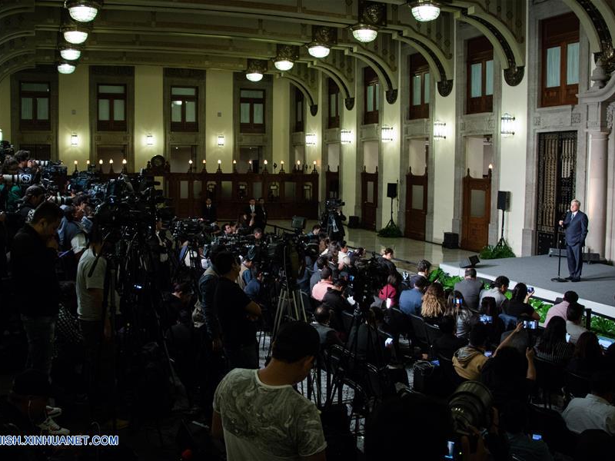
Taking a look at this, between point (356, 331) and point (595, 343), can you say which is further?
point (595, 343)

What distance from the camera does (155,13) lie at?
18.9 m

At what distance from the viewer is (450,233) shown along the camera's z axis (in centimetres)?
1818

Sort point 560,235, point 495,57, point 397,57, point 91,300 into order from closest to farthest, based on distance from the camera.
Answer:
point 91,300 < point 560,235 < point 495,57 < point 397,57

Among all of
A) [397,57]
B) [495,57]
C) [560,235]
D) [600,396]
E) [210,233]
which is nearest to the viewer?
[600,396]

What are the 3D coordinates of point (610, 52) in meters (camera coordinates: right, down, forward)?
(5.82, -3.42, 12.81)

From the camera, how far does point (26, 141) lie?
27607mm

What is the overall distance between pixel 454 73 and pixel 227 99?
13.7m

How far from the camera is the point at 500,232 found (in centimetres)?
1640

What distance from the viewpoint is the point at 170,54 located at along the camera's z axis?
26625 millimetres

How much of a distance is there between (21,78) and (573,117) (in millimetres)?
22552

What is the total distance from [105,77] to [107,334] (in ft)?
83.5

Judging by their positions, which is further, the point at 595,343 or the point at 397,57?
the point at 397,57

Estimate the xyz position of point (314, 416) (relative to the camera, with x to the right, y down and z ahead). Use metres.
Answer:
(0.03, 0.68, 2.42)

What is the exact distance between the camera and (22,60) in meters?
24.2

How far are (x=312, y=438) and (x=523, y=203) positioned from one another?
14.2m

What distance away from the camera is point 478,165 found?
18.7 m

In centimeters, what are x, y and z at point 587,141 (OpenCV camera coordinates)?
(568, -180, 1350)

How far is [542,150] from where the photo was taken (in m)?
15.2

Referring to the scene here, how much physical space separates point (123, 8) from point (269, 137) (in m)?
14.5

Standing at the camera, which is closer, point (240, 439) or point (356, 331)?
point (240, 439)

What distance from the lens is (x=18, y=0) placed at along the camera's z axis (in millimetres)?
14778

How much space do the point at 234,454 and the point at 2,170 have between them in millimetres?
7407
